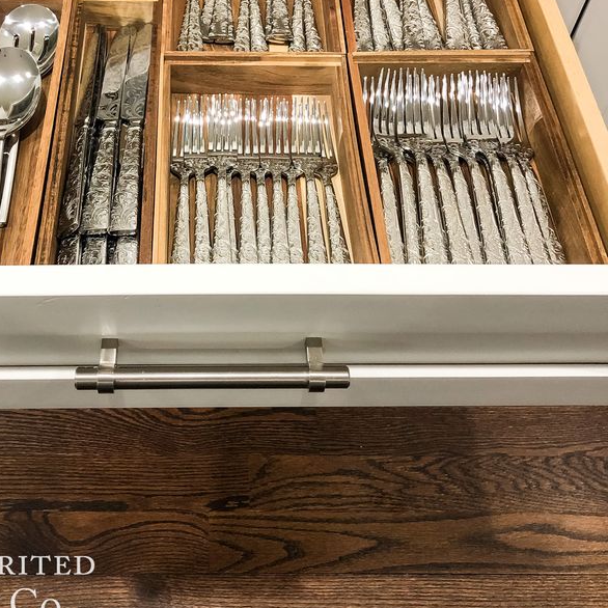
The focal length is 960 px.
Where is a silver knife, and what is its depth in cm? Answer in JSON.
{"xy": [107, 138], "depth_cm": 78.7}
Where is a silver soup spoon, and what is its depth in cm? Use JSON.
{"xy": [1, 120], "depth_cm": 78.2}
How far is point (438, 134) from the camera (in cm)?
80.3
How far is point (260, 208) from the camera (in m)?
0.768
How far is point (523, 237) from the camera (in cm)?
73.0
